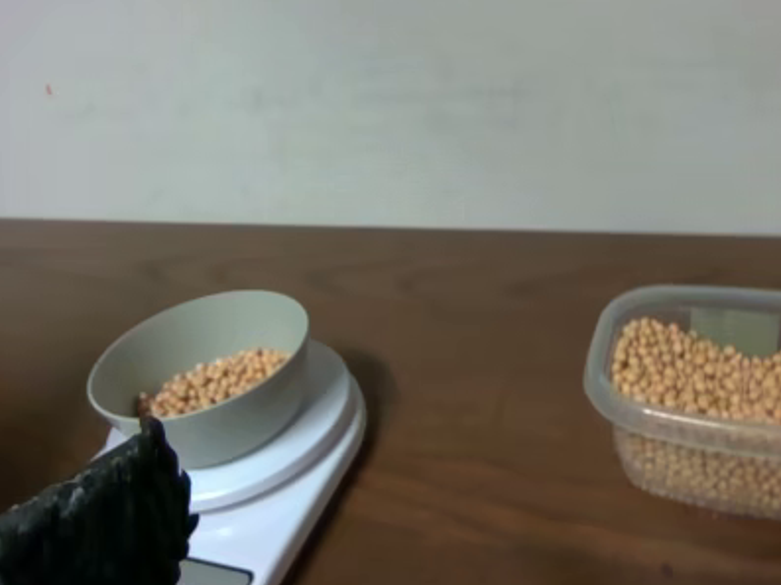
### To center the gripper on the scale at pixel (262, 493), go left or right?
left

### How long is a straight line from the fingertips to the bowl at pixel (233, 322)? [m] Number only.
0.350

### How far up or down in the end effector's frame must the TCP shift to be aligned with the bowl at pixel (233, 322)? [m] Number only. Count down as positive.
0.145

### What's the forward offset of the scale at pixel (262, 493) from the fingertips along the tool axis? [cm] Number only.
17.6

